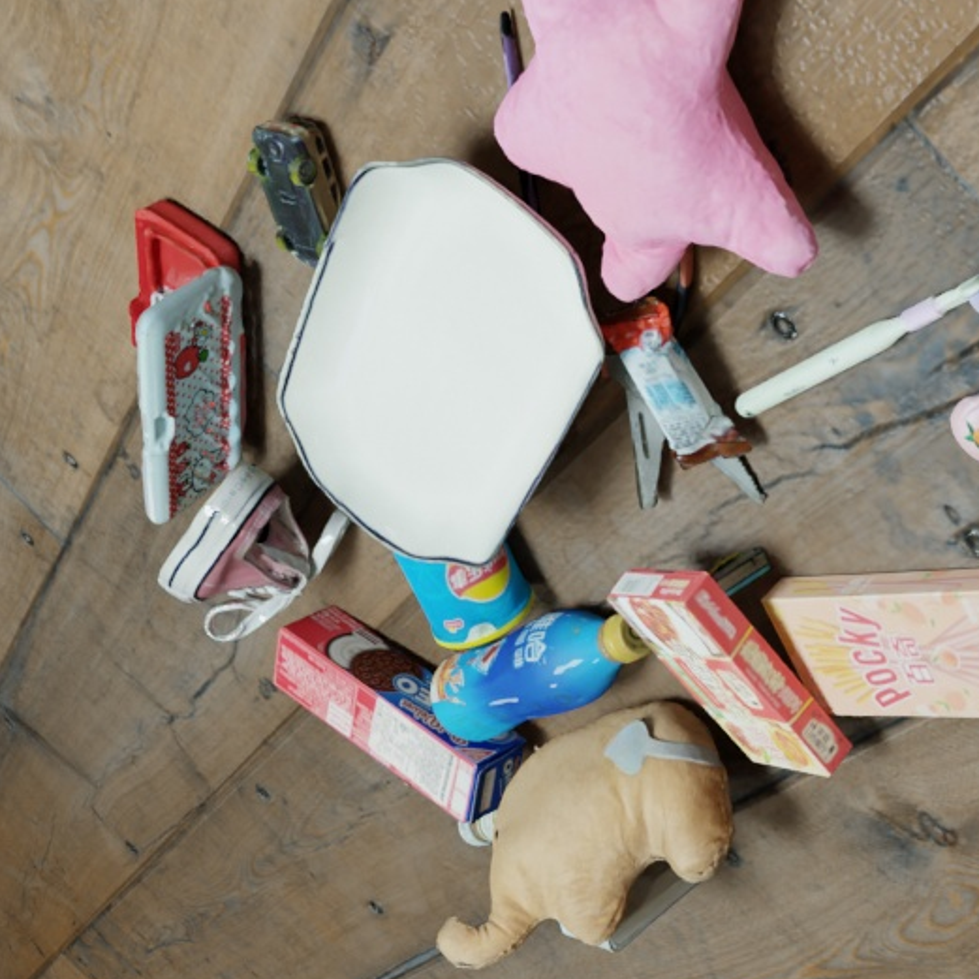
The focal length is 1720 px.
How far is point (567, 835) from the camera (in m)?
1.082
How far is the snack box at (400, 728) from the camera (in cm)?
126.1
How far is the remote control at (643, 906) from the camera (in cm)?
116.8
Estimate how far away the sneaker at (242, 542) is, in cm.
121.6
